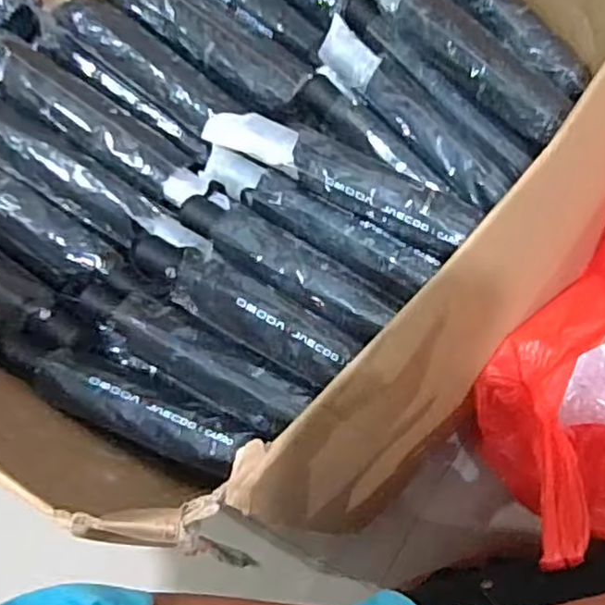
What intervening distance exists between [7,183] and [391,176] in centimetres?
37.7

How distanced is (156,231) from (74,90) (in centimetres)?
16.1

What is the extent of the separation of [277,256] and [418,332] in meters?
0.206

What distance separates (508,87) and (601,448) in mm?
360

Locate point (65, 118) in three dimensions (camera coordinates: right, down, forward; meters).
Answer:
(-0.205, -0.165, 0.703)

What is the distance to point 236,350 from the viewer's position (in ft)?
2.005

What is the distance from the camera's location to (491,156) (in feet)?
2.021

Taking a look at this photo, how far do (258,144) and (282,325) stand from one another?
0.561 ft

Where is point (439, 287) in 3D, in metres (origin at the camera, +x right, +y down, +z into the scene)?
(0.094, -0.009, 0.408)

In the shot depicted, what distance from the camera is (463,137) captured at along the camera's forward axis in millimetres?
622

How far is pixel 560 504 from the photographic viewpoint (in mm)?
432

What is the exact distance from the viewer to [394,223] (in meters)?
0.598

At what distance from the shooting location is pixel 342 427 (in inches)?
16.81

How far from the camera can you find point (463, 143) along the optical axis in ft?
2.028

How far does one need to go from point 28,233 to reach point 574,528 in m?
0.580

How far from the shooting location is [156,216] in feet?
2.206

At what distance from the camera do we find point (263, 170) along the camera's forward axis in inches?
24.92

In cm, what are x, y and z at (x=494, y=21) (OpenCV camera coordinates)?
(20.3, -28.4, 65.1)

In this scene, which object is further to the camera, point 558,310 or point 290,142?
point 290,142
